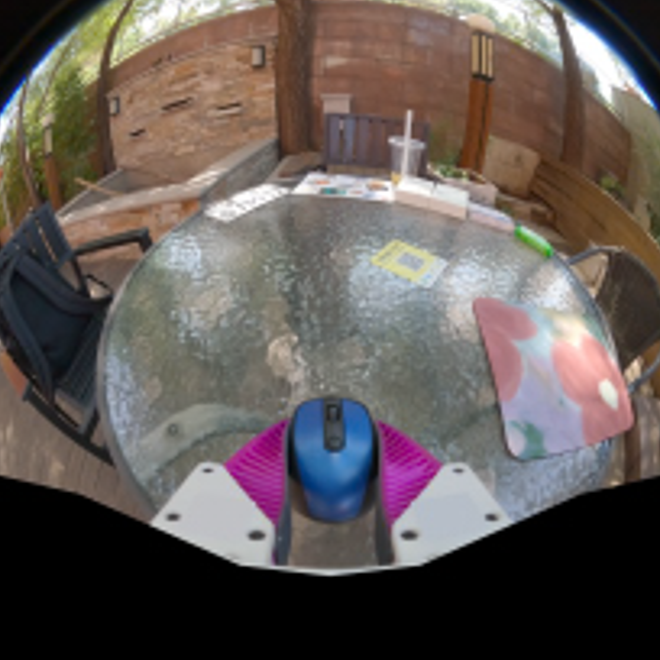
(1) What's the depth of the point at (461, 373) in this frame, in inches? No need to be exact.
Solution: 10 inches
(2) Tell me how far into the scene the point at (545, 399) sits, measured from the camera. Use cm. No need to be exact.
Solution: 22 centimeters
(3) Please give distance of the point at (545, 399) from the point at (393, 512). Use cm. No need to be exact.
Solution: 25 centimeters
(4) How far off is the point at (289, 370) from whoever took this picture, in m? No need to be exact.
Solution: 0.25 meters
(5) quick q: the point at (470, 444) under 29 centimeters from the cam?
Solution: yes
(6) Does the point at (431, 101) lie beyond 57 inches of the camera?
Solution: yes
